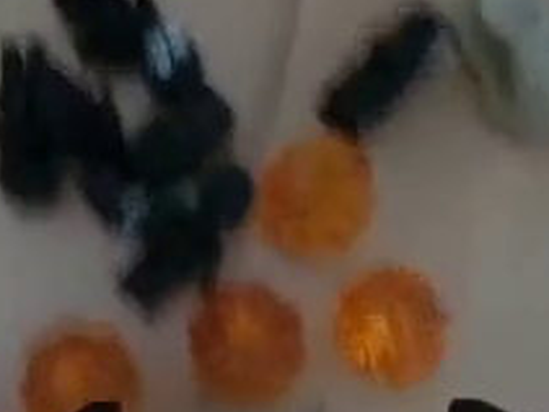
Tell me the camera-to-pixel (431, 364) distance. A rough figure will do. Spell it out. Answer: seven inches
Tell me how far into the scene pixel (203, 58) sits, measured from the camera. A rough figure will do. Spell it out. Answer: seven inches
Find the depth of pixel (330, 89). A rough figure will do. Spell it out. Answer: seven inches
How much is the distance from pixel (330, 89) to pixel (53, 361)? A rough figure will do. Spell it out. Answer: three inches
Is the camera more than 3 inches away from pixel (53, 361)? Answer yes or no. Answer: yes
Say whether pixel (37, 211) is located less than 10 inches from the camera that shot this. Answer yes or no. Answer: yes
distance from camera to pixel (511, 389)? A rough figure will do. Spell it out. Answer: seven inches
